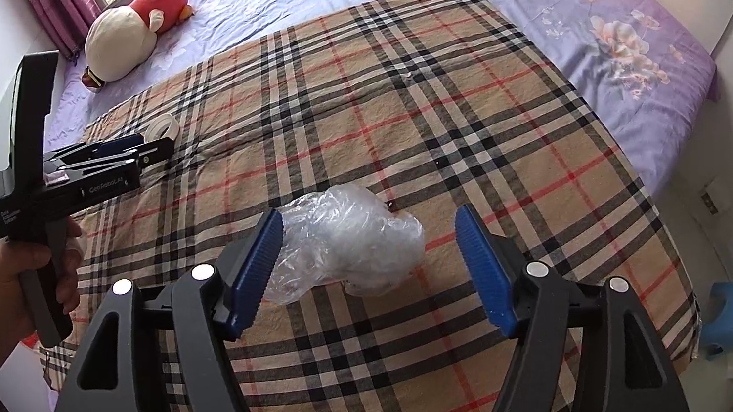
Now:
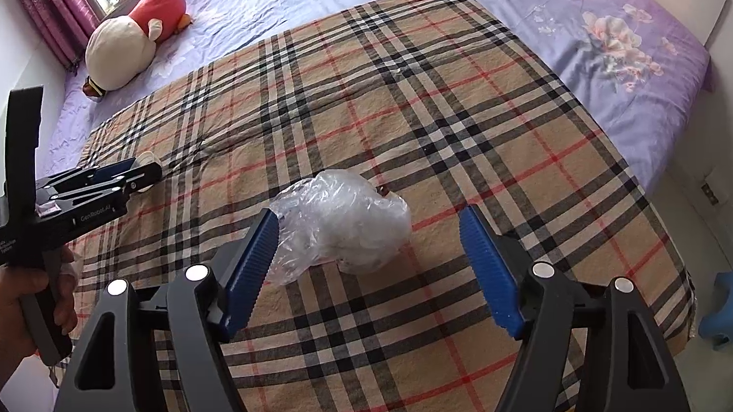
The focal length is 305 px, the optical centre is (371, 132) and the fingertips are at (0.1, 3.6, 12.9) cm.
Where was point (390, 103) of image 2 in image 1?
[400, 110]
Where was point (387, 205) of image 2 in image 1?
[402, 226]
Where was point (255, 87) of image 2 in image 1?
[256, 86]
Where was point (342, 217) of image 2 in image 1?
[354, 239]
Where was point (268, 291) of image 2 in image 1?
[267, 309]
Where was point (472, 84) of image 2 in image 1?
[487, 93]
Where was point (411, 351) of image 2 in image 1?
[418, 377]
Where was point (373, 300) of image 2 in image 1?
[380, 323]
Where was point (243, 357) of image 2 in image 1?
[241, 375]
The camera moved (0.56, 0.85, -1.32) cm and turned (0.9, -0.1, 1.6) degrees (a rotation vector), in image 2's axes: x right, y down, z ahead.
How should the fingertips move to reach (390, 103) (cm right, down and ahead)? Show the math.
Match in image 1: (400, 110)
Lens distortion: small
Without the rotation = (400, 110) rotated by (-0.9, 0.1, -1.6) degrees = (400, 114)
Parallax in y = 114 - 103 = 11 px
Pixels from centre = 114 - 132 = -18 px
Depth = (focal length * move down - pixels from centre * move ahead) / parallax = (305 * 0.85 - (-18) * (-1.32)) / 11 = (259.25 - 23.76) / 11 = 235.49 / 11 = 21.4 cm
Right of the camera = (x - centre x) * depth / focal length = (390 - 371) * 21.4 / 305 = 1.3 cm
Down from the camera = (y - centre y) * depth / focal length = (103 - 132) * 21.4 / 305 = -2.0 cm
From the fingertips = (right, down, depth) - fingertips = (1.3, -2.0, 21.4) - (0.1, 3.6, 12.9) = (1.2, -5.6, 8.5) cm
Is that point where the fingertips would close? no
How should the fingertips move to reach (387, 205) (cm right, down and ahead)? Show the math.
Match in image 1: (402, 226)
Lens distortion: too large to triangulate
Depth by eye ~ 13.7 cm
Right of the camera = (x - centre x) * depth / focal length = (387 - 371) * 13.7 / 305 = 0.7 cm
Down from the camera = (y - centre y) * depth / focal length = (205 - 132) * 13.7 / 305 = 3.3 cm
From the fingertips = (right, down, depth) - fingertips = (0.7, 3.3, 13.7) - (0.1, 3.6, 12.9) = (0.6, -0.3, 0.8) cm
Is that point where the fingertips would close? maybe
